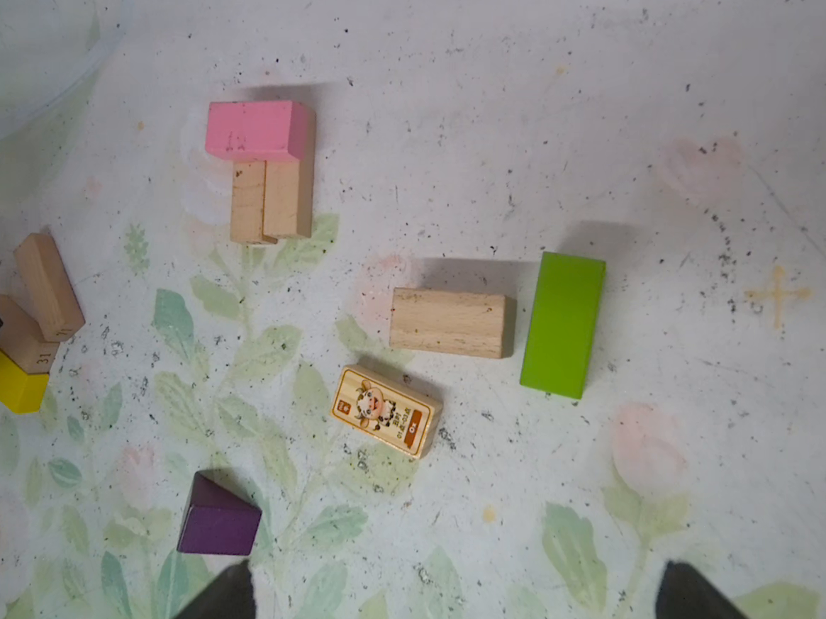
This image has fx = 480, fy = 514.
- Find how much the pink block seen at (261, 126) is above or below the end effector axis, per the wrist camera. Use mm. No need to be exact. Tell me briefly.
- Go 57 mm up.
- What's the distance from my viewpoint to the short tan block seen at (449, 323), in mm? No need to be exact. Tell me briefly.
- Its depth is about 236 mm.
- Compared with the jaws, is the green block seen at (563, 325) on the left or the right? Tell me briefly.
- Right.
- What is the lateral distance, with direction, from the gripper tips to the pink block seen at (261, 126), in mm? No need to be exact. Tell me briefly.
- I'd say 109 mm left.
- What is the forward (approach-axis) distance from the jaw tips to the purple roof block seen at (219, 516), in mm? No need to be exact. Tell me briefly.
- It's 148 mm.
- Relative to the hand, does the purple roof block seen at (219, 516) fall on the left or right? Tell me briefly.
- Left for the purple roof block seen at (219, 516).
